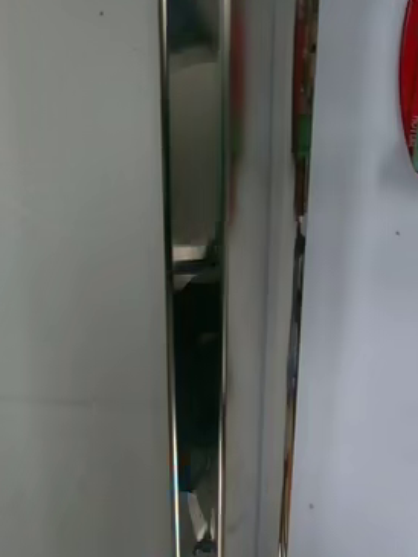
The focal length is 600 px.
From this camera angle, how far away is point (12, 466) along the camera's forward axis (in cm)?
17.1

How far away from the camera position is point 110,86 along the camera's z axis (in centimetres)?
13.6

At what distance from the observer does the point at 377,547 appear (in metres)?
0.15

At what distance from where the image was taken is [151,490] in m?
0.16

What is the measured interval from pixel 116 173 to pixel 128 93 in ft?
0.06

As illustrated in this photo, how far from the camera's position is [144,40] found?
0.431 ft

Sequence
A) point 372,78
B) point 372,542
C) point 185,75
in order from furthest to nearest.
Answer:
point 372,542
point 372,78
point 185,75

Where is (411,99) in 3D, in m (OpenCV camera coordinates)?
(0.040, -0.035, 0.120)

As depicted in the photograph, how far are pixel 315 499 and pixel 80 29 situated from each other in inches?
4.83

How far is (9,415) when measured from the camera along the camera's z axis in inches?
6.54

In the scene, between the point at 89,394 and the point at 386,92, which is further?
the point at 89,394

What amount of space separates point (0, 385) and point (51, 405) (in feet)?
0.05

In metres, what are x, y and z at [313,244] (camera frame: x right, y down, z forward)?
(0.023, -0.007, 0.133)

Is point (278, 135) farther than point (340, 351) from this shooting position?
No

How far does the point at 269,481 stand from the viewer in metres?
0.14

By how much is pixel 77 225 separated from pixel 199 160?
2.03 inches

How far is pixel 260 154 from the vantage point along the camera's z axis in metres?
0.11

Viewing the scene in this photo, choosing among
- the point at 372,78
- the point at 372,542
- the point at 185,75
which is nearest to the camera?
the point at 185,75

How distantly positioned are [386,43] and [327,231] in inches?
1.51

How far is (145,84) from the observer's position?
0.439ft

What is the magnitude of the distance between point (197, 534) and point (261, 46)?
9.6cm

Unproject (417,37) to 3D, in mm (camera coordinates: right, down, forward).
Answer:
(40, -46, 117)

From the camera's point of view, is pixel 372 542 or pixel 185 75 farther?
pixel 372 542
